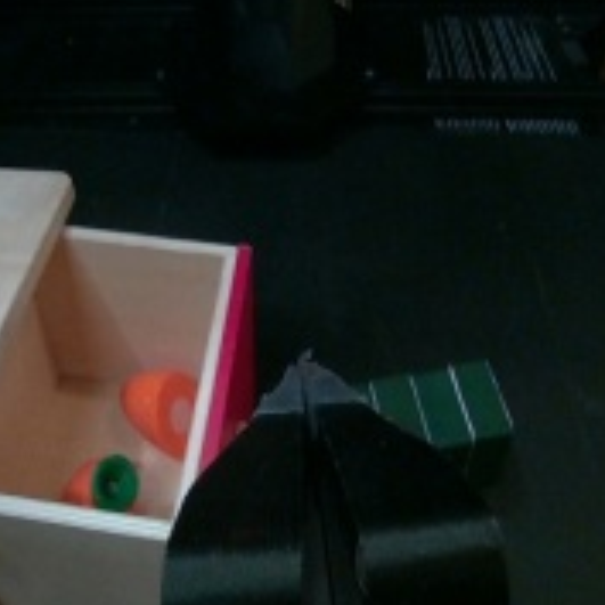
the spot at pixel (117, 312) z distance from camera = 29.1 centimetres
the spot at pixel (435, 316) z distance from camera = 37.0 centimetres
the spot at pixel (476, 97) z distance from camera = 49.9 centimetres
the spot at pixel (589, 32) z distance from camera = 60.8 centimetres
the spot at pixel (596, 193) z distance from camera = 44.1 centimetres
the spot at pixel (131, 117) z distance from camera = 50.7 centimetres
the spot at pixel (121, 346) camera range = 30.6 centimetres
